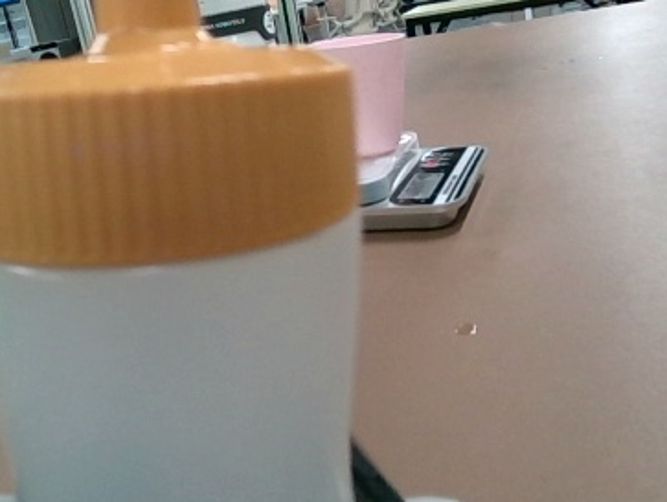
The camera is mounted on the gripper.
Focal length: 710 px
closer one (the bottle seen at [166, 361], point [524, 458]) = the bottle seen at [166, 361]
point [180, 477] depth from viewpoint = 8.1 centimeters
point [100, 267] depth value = 7.2 centimeters
